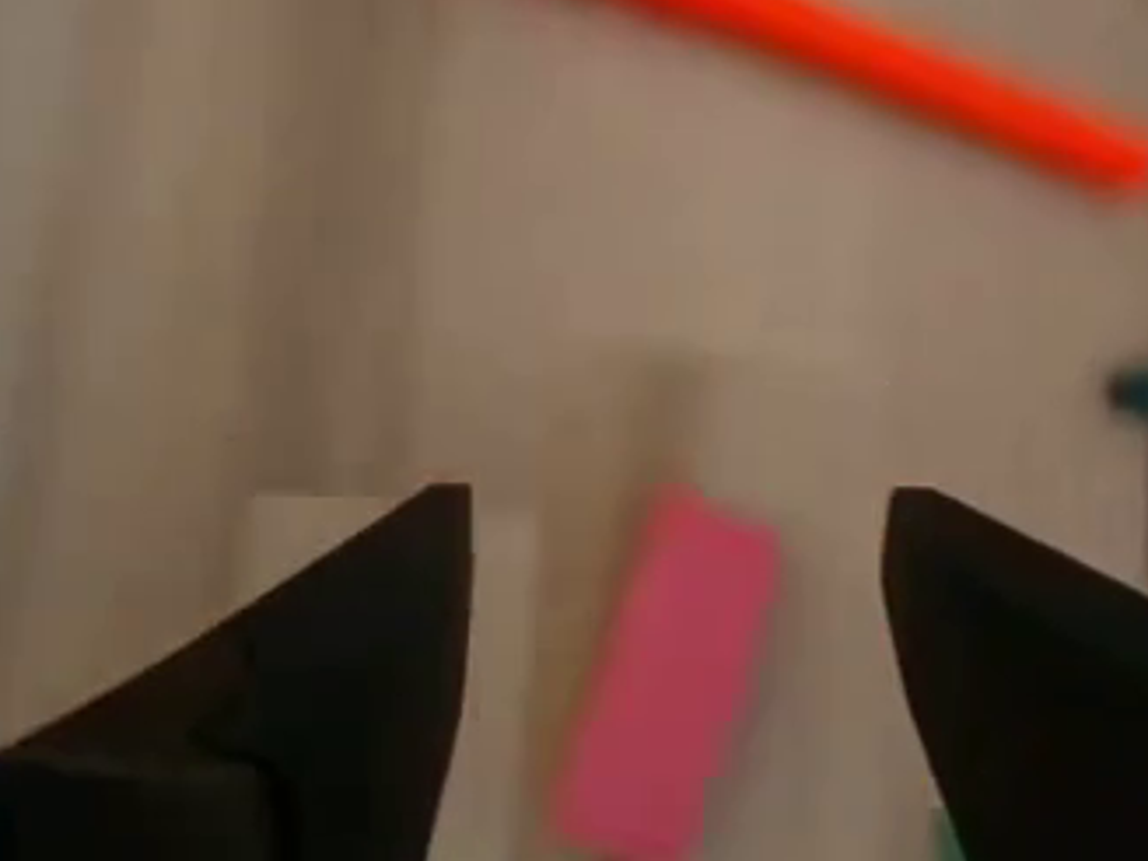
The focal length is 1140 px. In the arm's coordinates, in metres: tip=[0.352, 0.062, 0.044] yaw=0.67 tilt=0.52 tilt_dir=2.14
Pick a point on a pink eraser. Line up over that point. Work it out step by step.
Pink eraser: pixel (666, 673)
Where the gripper would land: (648, 548)
Offset right in the image ≈ 0.002 m
Offset up in the image ≈ -0.018 m
Image right, in the arm's axes = (cos(yaw), sin(yaw)) = (cos(0.67), sin(0.67)) = (0.784, 0.621)
Image up, in the arm's axes = (-sin(yaw), cos(yaw)) = (-0.621, 0.784)
Move = offset right × image right + offset up × image up = 0.002 × (0.784, 0.621) + (-0.018) × (-0.621, 0.784) = (0.013, -0.013) m
New position = tip + move = (0.352, 0.062) + (0.013, -0.013) = (0.365, 0.049) m
Distance to move = √(0.013² + (-0.013)²) = 0.018 m
Lined up before moving (within 0.02 m)? 0.018 < 0.02, so yes
